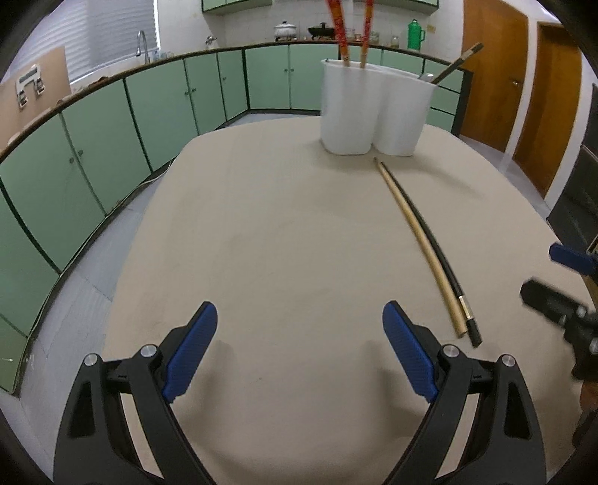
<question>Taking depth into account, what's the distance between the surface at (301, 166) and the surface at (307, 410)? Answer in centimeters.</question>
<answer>around 24.6cm</answer>
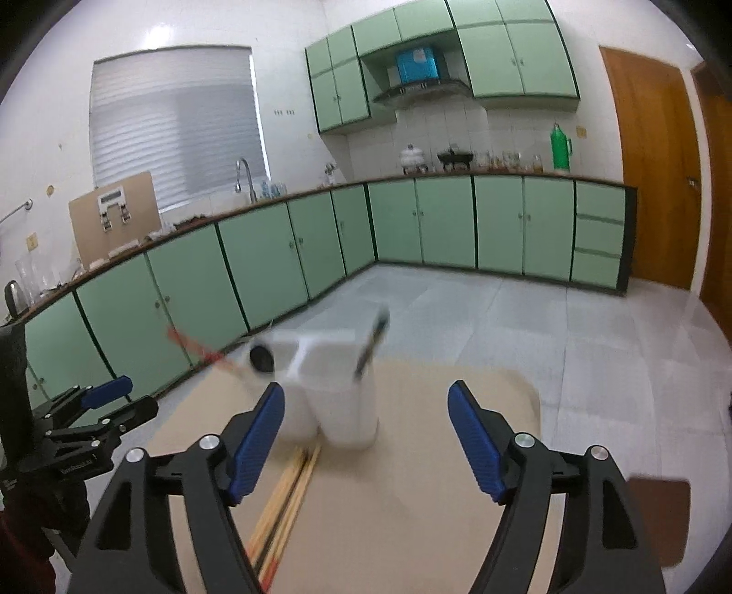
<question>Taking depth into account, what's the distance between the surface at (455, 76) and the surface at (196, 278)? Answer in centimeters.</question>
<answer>around 260.9cm</answer>
